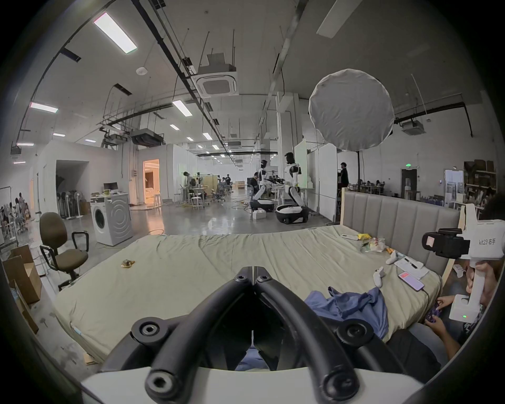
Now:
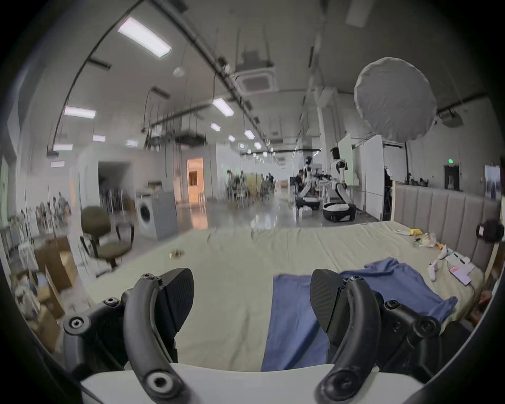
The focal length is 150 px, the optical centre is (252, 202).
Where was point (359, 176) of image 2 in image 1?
[313, 179]
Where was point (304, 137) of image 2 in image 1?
[262, 140]
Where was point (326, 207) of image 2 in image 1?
[279, 210]
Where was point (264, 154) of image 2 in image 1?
[222, 155]
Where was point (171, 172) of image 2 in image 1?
[126, 173]
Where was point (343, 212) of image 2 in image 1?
[296, 215]
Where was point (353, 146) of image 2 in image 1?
[309, 151]
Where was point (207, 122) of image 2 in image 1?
[166, 122]
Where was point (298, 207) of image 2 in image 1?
[252, 209]
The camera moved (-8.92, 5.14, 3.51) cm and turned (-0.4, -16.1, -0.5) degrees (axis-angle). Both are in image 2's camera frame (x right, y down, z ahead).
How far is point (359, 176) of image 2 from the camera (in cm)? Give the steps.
Same point in image 1: (313, 179)
Lens distortion: too large to triangulate
Estimated depth ≈ 336.6 cm
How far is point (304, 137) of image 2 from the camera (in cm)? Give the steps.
Same point in image 1: (262, 140)
Lens distortion: too large to triangulate
Estimated depth ≈ 705.8 cm
